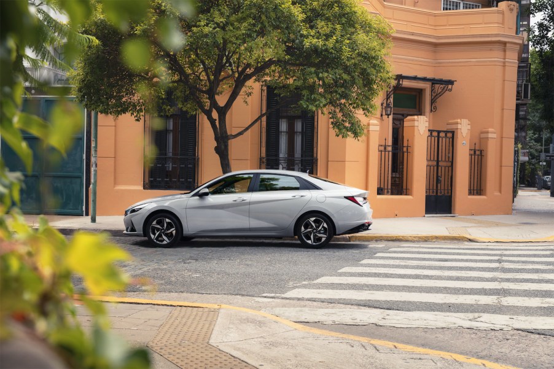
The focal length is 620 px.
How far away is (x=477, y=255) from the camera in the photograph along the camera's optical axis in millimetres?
11656

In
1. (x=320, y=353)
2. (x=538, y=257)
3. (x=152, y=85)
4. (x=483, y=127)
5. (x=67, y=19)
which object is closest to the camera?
(x=67, y=19)

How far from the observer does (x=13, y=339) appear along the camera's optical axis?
2.52 ft

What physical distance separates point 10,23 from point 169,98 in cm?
1732

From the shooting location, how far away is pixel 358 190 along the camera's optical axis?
41.0 ft

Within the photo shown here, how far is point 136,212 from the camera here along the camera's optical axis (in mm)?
12359

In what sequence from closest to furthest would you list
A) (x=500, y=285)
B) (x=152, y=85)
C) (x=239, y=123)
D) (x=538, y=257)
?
(x=500, y=285) < (x=538, y=257) < (x=152, y=85) < (x=239, y=123)

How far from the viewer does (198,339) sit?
538 centimetres

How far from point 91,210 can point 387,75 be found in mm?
8285

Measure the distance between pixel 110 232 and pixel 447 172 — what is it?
11278 mm

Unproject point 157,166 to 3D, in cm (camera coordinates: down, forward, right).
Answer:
(-53, 1808, -346)

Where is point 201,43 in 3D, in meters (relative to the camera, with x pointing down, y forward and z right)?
(-2.93, 12.94, -1.56)

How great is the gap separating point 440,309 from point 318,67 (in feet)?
27.7

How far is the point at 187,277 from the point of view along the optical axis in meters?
8.86

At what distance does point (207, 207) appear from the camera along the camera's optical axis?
1227 centimetres

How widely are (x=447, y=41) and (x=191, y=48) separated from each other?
11643 mm

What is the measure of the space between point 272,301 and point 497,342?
2.67 m

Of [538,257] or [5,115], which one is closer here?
[5,115]

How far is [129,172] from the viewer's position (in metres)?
18.1

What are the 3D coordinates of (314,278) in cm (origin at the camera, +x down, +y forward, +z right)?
(133, 884, 53)

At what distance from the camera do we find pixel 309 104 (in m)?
13.7

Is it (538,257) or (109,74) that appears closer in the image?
(538,257)

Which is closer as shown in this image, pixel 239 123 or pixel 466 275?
pixel 466 275
